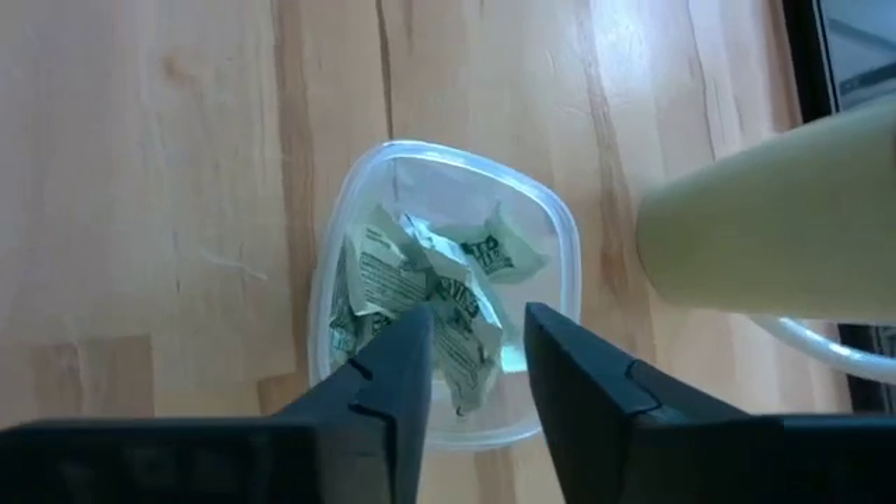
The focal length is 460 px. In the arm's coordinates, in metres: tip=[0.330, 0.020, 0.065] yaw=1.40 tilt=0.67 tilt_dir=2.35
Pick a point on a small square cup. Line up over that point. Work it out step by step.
Small square cup: at (444, 294)
Where the gripper would land: (387, 328)
Gap right in the picture ≈ 0.004 m
Gap up in the picture ≈ 0.010 m
Picture right, in the arm's axes = (cos(yaw), sin(yaw)) = (cos(1.40), sin(1.40)) = (0.170, 0.985)
Picture up, in the arm's axes = (-sin(yaw), cos(yaw)) = (-0.985, 0.170)
Move = gap right × picture right + gap up × picture up = 0.004 × (0.170, 0.985) + 0.010 × (-0.985, 0.170) = (-0.009, 0.006) m
New position = tip + move = (0.330, 0.020) + (-0.009, 0.006) = (0.321, 0.026) m
Length of the move = √((-0.009)² + 0.006²) = 0.011 m
Lined up before the move (within 0.02 m)? 0.011 < 0.02, so yes
